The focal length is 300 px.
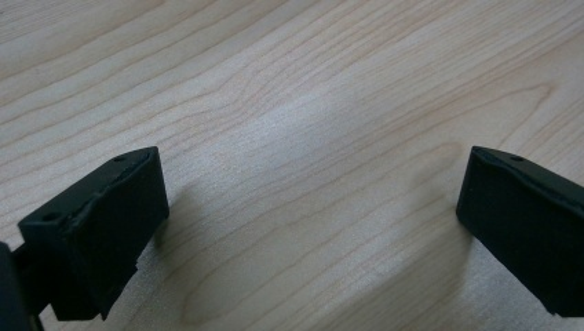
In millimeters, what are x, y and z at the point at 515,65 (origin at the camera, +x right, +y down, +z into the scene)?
(91, -41, 121)

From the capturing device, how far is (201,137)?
0.107 m

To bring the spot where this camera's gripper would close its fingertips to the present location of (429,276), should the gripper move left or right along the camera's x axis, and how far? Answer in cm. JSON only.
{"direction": "right", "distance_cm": 3.1}

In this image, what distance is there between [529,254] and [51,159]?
0.143 meters

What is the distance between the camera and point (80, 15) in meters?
0.128

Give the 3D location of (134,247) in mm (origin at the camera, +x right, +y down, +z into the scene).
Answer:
(-38, 19, 71)

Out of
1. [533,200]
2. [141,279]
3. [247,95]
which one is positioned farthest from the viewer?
[247,95]

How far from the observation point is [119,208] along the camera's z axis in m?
0.065

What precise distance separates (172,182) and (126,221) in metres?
0.034

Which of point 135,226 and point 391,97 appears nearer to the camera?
point 135,226

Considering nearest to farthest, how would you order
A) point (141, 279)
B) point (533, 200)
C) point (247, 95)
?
1. point (533, 200)
2. point (141, 279)
3. point (247, 95)

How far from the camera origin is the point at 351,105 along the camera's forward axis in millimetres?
113

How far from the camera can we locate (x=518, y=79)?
119 mm

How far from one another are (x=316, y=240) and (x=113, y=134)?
8.1 cm

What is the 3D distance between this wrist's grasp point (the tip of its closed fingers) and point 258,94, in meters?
0.037

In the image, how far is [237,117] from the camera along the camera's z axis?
0.110m

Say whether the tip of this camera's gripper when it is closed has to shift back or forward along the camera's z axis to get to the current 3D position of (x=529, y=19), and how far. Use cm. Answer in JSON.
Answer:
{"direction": "forward", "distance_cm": 1.9}

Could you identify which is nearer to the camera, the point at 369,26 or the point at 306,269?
the point at 306,269

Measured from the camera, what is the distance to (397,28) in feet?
0.418

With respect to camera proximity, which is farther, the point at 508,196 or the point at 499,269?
the point at 499,269

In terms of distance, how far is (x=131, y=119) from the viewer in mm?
109

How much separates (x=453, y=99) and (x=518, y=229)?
0.063 meters

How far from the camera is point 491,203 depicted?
74 millimetres

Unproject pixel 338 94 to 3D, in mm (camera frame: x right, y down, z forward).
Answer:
(18, -27, 114)

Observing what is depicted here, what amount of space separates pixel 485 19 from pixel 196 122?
0.131 m

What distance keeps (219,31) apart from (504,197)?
11.7cm

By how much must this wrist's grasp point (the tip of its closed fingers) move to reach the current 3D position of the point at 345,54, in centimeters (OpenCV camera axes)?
(1.2, -4.7, 1.0)
